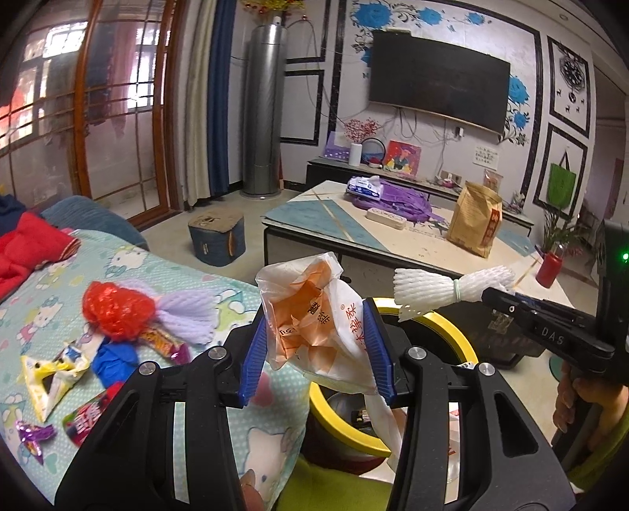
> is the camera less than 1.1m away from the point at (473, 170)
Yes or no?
no
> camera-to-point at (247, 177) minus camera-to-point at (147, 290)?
2.03m
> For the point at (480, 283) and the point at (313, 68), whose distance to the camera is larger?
the point at (313, 68)
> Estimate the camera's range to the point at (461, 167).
1.77m
